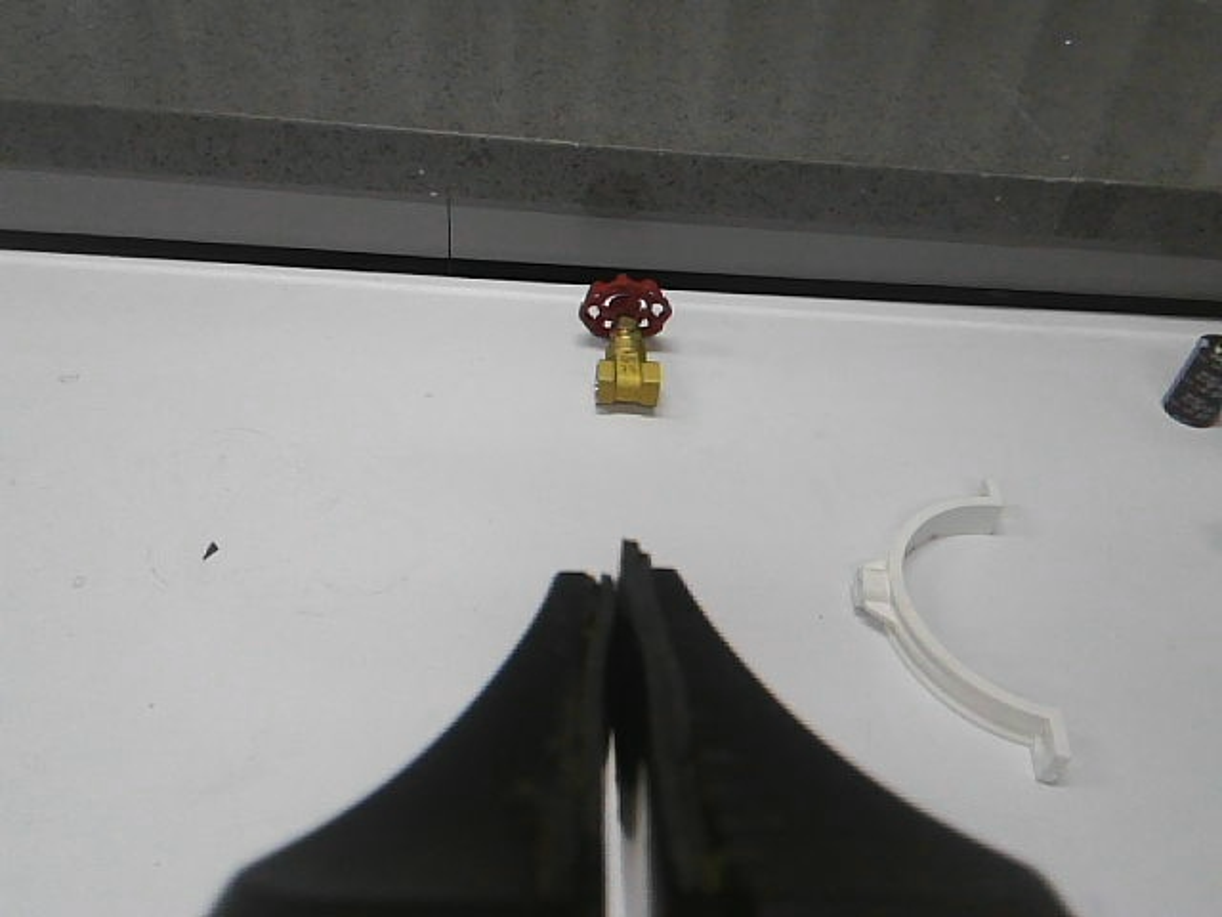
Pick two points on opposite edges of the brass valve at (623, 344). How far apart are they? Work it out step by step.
Physical size: about 7.2 cm
Edge pixels: (621, 403), (626, 277)
Size in pixels = sqrt((626 - 621)^2 + (403 - 277)^2) = 126 px
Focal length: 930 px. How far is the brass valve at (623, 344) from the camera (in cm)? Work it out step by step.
Distance from the camera = focal length * physical size / size in pixels = 930 * 7.2 / 126 = 53.1 cm
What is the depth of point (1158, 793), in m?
0.363
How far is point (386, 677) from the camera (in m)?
0.374
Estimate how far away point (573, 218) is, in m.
0.573
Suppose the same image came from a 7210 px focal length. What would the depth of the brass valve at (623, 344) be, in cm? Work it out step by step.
Distance from the camera = focal length * physical size / size in pixels = 7210 * 7.2 / 126 = 412.0 cm
